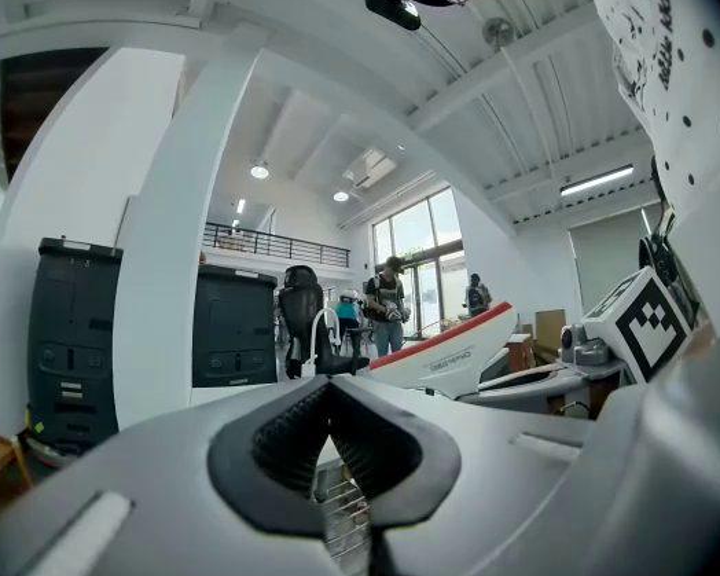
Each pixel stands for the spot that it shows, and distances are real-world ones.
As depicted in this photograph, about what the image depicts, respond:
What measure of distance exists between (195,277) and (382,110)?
1737 millimetres

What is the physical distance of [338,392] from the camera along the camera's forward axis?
0.318ft

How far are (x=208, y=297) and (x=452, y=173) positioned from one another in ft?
8.59

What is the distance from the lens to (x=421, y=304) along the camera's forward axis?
6.11 m

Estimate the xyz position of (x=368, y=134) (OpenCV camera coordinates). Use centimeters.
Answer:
(35.0, -408.7, 473.8)

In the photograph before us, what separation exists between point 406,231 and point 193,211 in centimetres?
650.7

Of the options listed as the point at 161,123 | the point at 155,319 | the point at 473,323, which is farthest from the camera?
the point at 161,123

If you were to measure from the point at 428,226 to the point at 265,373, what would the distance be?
234.06 inches

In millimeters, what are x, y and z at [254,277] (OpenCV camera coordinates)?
(-534, -53, 968)

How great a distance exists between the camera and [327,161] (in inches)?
222.22

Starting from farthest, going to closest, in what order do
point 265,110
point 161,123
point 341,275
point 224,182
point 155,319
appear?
1. point 341,275
2. point 224,182
3. point 265,110
4. point 161,123
5. point 155,319

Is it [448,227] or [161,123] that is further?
[448,227]

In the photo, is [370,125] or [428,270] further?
[428,270]

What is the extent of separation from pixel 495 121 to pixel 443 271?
4.30m

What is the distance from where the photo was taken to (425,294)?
602.5cm

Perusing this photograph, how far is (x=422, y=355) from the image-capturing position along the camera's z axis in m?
0.19

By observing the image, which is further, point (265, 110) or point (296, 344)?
point (265, 110)

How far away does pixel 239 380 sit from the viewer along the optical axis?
89.2 centimetres

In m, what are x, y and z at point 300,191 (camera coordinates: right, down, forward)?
(-2.054, -3.413, 6.644)

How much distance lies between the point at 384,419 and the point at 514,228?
539.6cm

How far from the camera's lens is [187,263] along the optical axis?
1.492ft

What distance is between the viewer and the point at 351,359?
140.2cm

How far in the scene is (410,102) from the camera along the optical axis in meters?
1.47
